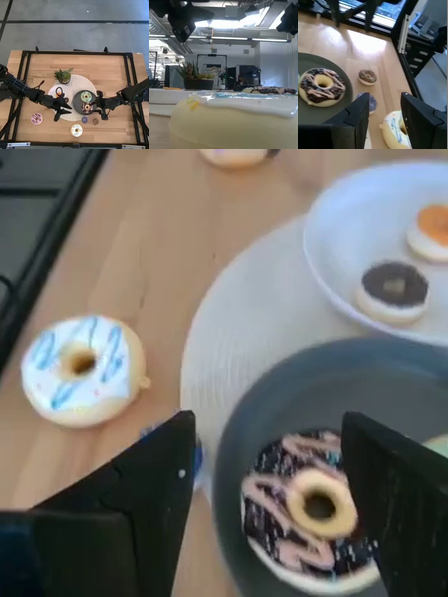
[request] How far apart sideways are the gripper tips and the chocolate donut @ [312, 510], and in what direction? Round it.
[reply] 3 cm to the right
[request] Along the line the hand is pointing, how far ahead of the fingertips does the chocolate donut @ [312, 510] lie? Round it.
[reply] 8 cm
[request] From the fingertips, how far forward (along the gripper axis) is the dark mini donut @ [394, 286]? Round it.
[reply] 19 cm
